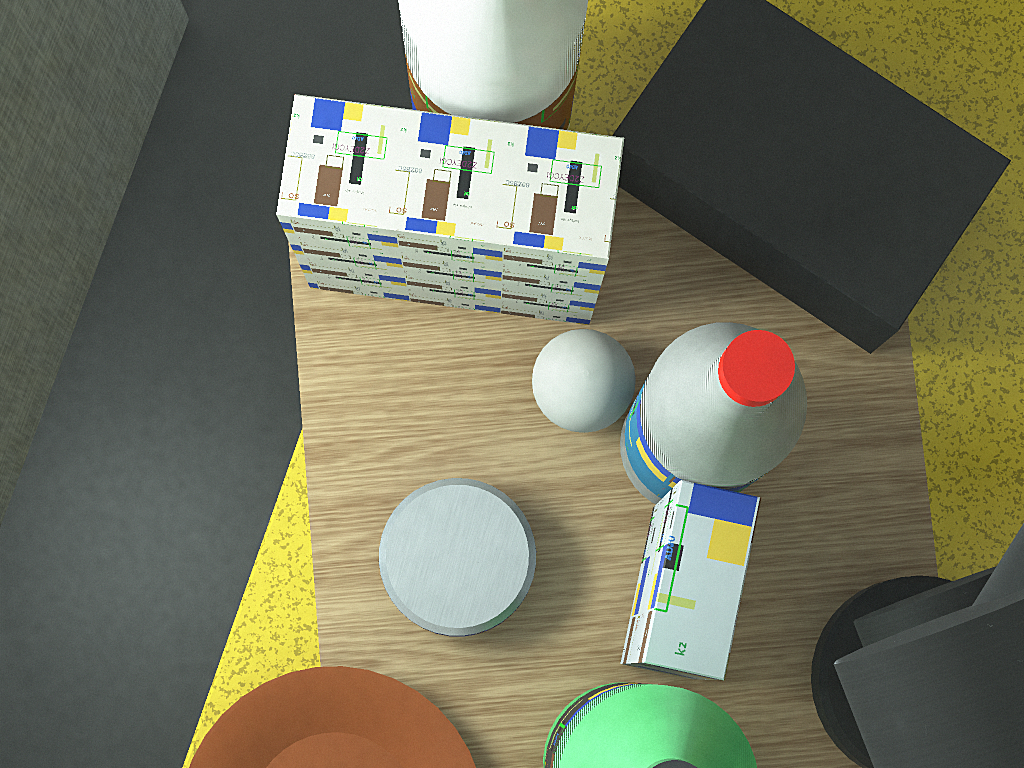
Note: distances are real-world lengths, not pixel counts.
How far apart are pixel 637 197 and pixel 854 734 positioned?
321 mm

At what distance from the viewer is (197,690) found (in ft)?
6.007

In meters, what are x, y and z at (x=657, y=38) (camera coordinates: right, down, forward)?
(0.084, -0.199, 1.177)

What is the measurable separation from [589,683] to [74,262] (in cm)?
84.5

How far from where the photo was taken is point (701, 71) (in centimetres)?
108.9

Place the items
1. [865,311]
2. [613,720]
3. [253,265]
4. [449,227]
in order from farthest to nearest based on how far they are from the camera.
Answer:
[253,265]
[865,311]
[449,227]
[613,720]

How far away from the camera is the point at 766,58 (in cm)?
109.1

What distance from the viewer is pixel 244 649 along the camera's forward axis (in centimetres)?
112.5

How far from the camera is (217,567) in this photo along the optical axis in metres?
1.846

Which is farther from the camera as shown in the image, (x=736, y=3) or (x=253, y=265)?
(x=253, y=265)

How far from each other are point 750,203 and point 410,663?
0.312 meters

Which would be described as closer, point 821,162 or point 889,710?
point 889,710

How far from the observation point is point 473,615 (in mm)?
1094

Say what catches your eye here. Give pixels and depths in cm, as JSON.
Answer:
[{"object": "ball", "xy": [583, 380], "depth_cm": 109.1}, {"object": "can", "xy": [457, 557], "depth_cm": 109.8}]

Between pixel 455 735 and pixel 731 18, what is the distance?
0.412m

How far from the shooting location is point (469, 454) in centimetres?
114.1

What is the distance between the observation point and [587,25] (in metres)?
1.177

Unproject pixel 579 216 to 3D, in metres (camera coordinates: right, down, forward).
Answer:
(0.032, -0.079, 0.968)
